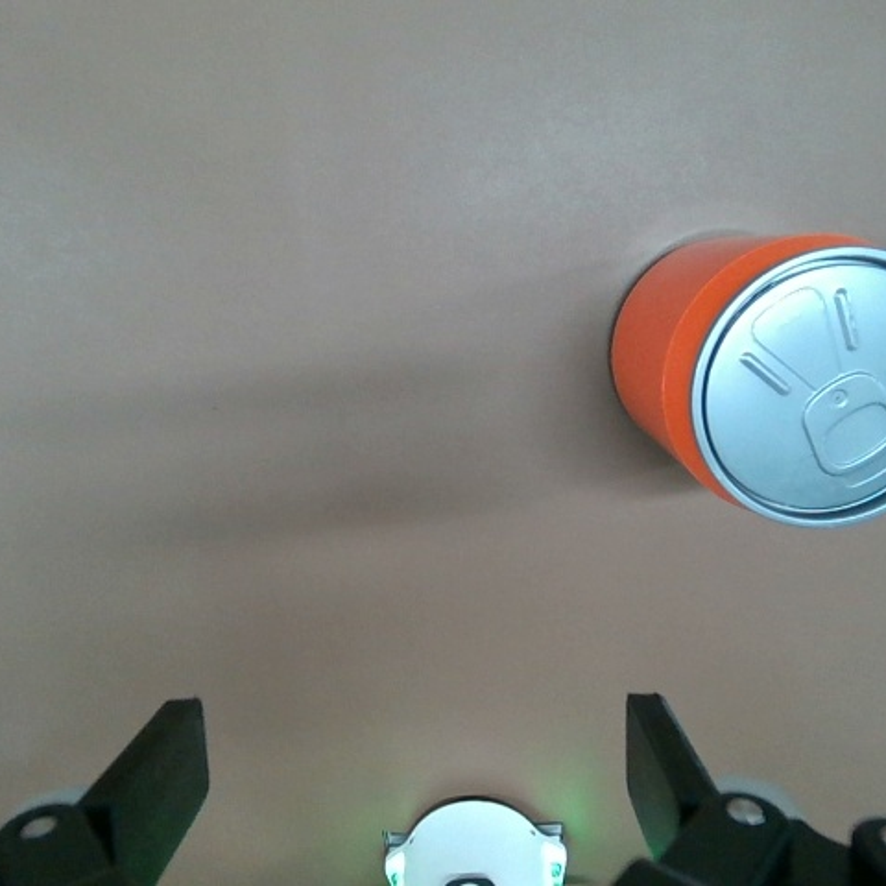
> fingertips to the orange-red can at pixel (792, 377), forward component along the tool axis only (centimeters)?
Around 25.3cm to go.
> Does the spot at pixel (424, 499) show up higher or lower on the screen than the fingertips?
In the image, the spot at pixel (424, 499) appears higher than the fingertips.
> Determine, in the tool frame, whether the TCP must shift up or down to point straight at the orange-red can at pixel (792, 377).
You'd move up.
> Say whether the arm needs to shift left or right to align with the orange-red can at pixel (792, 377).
From what I can see, right.
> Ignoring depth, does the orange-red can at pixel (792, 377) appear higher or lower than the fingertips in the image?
In the image, the orange-red can at pixel (792, 377) appears higher than the fingertips.
